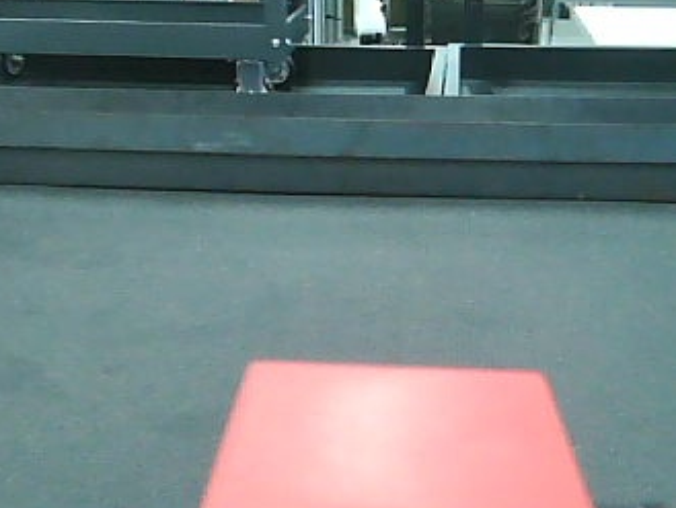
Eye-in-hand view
[request] Point column 405, row 286 vs point column 251, row 52: is the first one nearer the camera? Write 1 for yes and 0 for no.
[reply] 1
[request] Point column 151, row 457 vs point column 253, row 179: is the first one nearer the camera? Write 1 for yes and 0 for no.
[reply] 1
[request] Point column 58, row 23 vs point column 611, row 406: is the first one nearer the camera? Write 1 for yes and 0 for no.
[reply] 0
[request] What's the distance to point column 214, row 441 from the camera position?
[reply] ~23.1 inches.
[request] Determine the distance from point column 151, row 457 to point column 253, row 179.
[reply] ~18.5 inches.
